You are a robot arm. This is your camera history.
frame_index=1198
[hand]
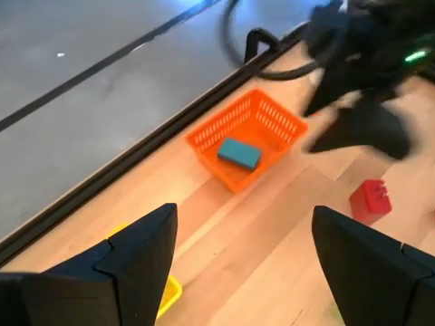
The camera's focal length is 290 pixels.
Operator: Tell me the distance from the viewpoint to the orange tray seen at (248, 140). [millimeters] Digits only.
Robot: 493
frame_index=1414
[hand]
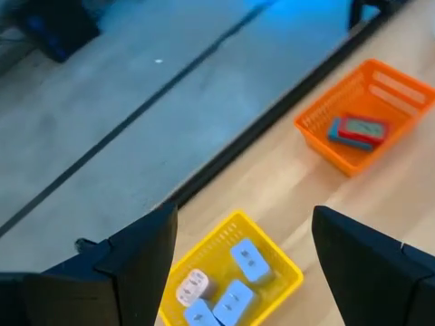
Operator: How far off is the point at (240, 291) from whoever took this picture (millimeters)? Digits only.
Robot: 321
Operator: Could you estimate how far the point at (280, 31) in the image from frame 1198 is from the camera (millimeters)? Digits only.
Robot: 2044
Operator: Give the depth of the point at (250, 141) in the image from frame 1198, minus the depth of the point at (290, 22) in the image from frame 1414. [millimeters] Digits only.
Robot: -1402
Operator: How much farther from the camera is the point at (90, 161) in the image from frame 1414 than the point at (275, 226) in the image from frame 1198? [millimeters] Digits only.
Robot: 1389
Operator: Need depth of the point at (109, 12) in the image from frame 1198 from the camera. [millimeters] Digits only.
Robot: 2139
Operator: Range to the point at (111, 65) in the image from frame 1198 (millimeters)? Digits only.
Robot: 1848
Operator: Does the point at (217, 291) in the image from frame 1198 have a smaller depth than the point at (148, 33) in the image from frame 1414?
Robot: Yep
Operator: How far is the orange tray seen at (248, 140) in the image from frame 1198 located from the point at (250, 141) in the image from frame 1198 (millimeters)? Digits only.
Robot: 3
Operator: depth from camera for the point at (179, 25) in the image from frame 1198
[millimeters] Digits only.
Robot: 2064
